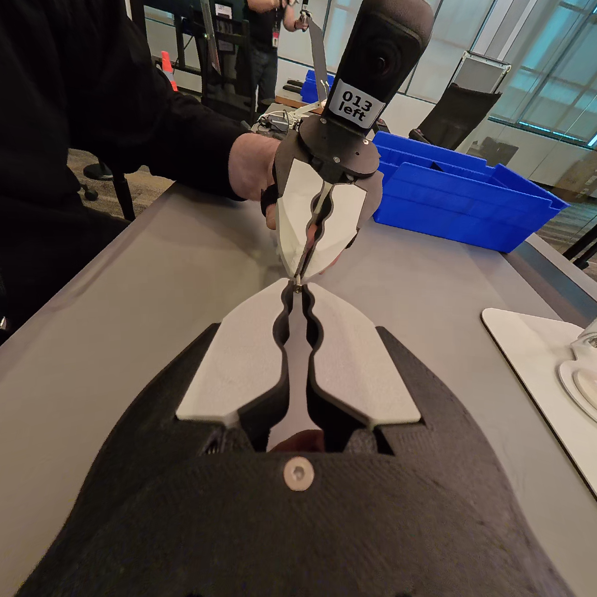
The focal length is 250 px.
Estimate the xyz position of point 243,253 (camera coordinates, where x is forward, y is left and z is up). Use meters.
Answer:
(0.298, 0.065, 0.054)

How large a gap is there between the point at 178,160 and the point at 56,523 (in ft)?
1.158

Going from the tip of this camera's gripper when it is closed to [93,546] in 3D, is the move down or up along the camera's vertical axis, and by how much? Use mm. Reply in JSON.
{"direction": "down", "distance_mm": 48}

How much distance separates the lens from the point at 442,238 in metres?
0.452

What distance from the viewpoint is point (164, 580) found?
3.8 cm

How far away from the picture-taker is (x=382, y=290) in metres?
0.305

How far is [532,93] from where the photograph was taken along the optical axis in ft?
12.828

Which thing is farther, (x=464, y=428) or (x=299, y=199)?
(x=299, y=199)

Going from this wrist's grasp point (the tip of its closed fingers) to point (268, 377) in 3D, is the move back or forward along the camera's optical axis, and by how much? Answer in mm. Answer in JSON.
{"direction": "back", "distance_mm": 70}

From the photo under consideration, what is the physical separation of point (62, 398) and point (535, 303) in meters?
0.533

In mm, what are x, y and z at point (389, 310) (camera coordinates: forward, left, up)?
(282, -102, -14)

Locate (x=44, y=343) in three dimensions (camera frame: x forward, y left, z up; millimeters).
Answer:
(176, 179, -32)

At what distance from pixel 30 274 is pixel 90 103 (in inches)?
8.07

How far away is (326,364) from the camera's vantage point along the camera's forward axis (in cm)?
7.9

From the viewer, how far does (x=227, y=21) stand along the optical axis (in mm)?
1707

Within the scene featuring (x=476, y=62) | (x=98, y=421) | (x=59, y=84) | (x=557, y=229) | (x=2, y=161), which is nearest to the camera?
(x=98, y=421)

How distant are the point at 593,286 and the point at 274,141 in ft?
1.958

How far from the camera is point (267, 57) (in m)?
2.104

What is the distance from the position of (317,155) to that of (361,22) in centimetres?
7.3

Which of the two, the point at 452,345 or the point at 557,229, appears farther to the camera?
the point at 557,229

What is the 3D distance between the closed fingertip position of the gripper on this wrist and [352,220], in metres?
0.076

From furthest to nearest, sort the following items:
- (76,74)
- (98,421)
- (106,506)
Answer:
(76,74) > (98,421) > (106,506)

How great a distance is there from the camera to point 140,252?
0.262 m

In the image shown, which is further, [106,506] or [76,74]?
[76,74]

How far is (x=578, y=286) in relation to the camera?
43.4 centimetres

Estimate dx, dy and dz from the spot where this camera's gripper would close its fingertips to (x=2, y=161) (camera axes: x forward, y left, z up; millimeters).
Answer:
(33, 211, 89)

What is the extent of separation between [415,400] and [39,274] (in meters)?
0.281
